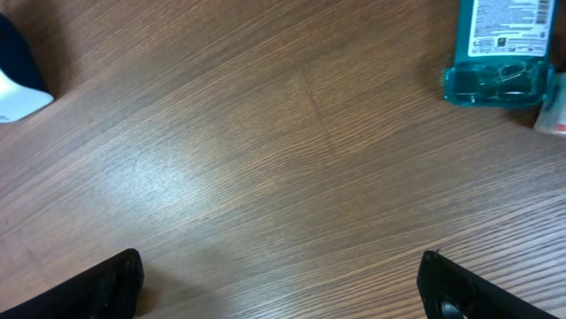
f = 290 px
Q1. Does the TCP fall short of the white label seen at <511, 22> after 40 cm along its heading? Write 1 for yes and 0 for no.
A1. 0

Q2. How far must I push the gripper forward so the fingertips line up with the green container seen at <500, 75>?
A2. Ignoring sideways offset, the green container seen at <500, 75> is ahead of the fingertips along the gripper's axis by 17.3 cm.

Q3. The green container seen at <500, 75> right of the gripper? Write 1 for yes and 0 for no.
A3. 1

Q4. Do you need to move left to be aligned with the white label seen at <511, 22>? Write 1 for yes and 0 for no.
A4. 0

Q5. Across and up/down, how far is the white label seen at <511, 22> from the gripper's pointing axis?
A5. To line the gripper up with the white label seen at <511, 22> in its own frame, it should move 18.7 cm right and 7.6 cm up.

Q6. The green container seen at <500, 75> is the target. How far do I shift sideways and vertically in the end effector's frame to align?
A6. The alignment correction needed for the green container seen at <500, 75> in gripper coordinates is 18.1 cm right and 3.6 cm up.

